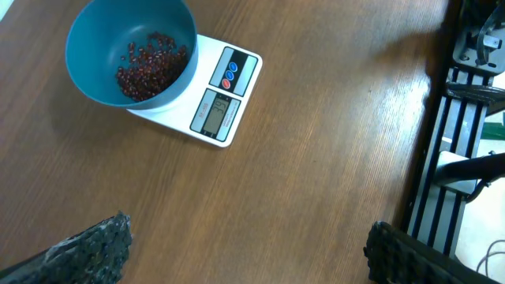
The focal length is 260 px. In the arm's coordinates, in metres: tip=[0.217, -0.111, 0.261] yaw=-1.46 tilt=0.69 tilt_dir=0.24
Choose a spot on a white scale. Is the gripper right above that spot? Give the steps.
White scale: pixel (222, 99)
Spot straight below the gripper: (271, 210)
Offset right in the image ≈ -0.071 m
Offset up in the image ≈ 0.157 m
Image right, in the arm's axes = (cos(yaw), sin(yaw)) = (cos(-1.46), sin(-1.46)) = (0.111, -0.994)
Image up, in the arm's axes = (-sin(yaw), cos(yaw)) = (0.994, 0.111)
Move = offset right × image right + offset up × image up = -0.071 × (0.111, -0.994) + 0.157 × (0.994, 0.111) = (0.148, 0.088) m
Goal = tip + move = (0.217, -0.111) + (0.148, 0.088) = (0.365, -0.023) m
Length of the move = √(0.148² + 0.088²) = 0.172 m
Lined up (within 0.02 m)? 0.172 ≥ 0.02, so no
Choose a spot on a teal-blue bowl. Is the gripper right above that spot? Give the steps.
Teal-blue bowl: pixel (129, 51)
Spot straight below the gripper: (271, 210)
Offset right in the image ≈ -0.210 m
Offset up in the image ≈ 0.227 m
Image right, in the arm's axes = (cos(yaw), sin(yaw)) = (cos(-1.46), sin(-1.46)) = (0.111, -0.994)
Image up, in the arm's axes = (-sin(yaw), cos(yaw)) = (0.994, 0.111)
Move = offset right × image right + offset up × image up = -0.210 × (0.111, -0.994) + 0.227 × (0.994, 0.111) = (0.202, 0.234) m
Goal = tip + move = (0.217, -0.111) + (0.202, 0.234) = (0.419, 0.123) m
Length of the move = √(0.202² + 0.234²) = 0.309 m
Lined up (within 0.02 m)? 0.309 ≥ 0.02, so no
